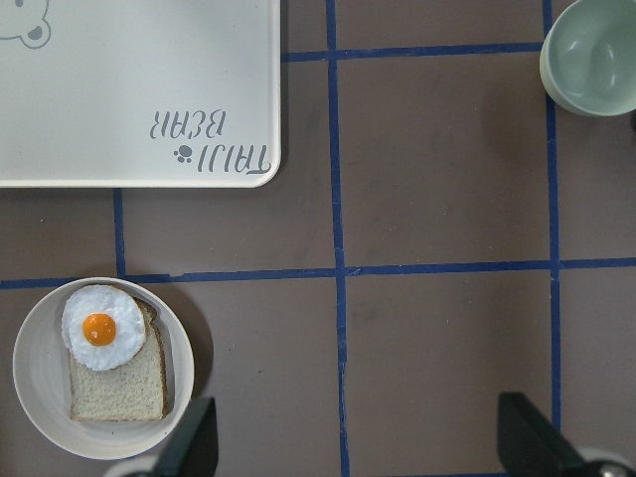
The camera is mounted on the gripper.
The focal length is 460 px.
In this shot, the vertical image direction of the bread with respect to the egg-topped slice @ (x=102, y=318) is down.
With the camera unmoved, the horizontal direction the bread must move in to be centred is right.
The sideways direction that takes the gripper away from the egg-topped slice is right.
